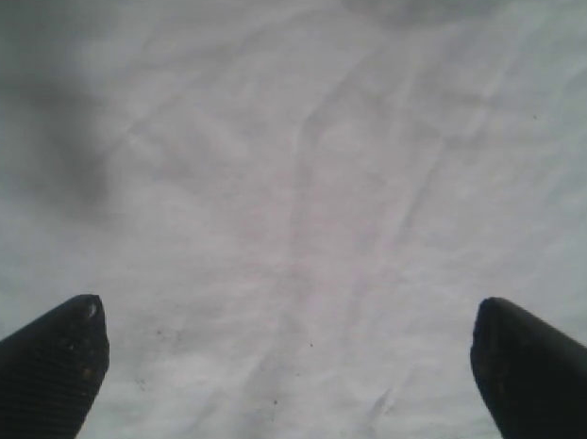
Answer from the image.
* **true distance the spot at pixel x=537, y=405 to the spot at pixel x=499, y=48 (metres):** 0.105
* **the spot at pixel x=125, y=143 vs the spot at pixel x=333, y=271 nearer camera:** spot at pixel x=125, y=143
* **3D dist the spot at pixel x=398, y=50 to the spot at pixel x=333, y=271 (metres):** 0.075
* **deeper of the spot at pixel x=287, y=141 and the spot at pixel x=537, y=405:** spot at pixel x=287, y=141
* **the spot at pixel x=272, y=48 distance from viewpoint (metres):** 0.135
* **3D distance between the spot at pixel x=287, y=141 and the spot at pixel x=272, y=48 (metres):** 0.028
